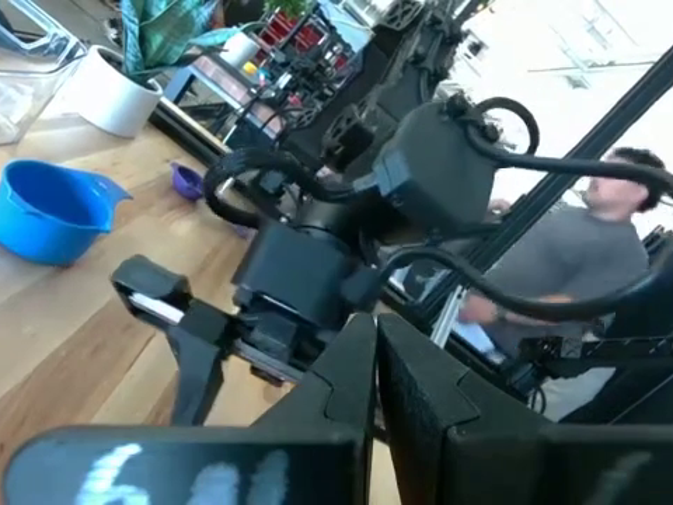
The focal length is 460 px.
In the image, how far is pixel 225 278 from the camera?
501 millimetres

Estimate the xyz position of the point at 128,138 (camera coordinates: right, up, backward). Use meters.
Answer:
(-0.284, 0.156, -0.618)

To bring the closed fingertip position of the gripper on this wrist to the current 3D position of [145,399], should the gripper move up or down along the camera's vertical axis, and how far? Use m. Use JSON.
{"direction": "down", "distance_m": 0.078}

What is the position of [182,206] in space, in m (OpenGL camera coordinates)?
(-0.193, 0.057, -0.570)

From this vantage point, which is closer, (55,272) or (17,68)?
(55,272)

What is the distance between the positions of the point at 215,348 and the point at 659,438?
0.208 m

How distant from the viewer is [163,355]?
344 mm

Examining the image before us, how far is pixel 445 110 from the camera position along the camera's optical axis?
0.766ft

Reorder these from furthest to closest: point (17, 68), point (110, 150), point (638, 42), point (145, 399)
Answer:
point (638, 42)
point (110, 150)
point (17, 68)
point (145, 399)

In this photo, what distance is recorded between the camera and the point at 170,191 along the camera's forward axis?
57.8 centimetres

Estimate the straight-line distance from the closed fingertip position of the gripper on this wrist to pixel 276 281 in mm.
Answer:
109

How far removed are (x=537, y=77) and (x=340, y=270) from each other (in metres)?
4.483

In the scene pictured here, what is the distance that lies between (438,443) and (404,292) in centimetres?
81.5

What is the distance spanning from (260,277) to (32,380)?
158mm

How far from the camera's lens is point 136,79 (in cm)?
59.3

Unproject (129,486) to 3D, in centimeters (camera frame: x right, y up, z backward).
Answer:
(-1.6, -1.8, -3.6)

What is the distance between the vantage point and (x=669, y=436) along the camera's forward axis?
0.115 feet

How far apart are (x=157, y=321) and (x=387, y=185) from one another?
0.520 ft

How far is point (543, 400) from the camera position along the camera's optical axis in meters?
0.894

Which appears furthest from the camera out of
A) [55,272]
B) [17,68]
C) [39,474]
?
[17,68]

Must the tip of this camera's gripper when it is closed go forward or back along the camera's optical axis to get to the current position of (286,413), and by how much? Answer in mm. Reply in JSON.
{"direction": "back", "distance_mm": 49}

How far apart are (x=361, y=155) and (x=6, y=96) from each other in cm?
31.4

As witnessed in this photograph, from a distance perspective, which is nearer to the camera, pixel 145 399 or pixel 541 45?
pixel 145 399

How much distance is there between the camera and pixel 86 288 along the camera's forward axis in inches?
13.58

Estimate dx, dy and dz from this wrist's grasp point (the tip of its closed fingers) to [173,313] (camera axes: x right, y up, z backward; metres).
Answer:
(-0.098, -0.013, -0.135)

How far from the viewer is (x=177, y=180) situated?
582 millimetres
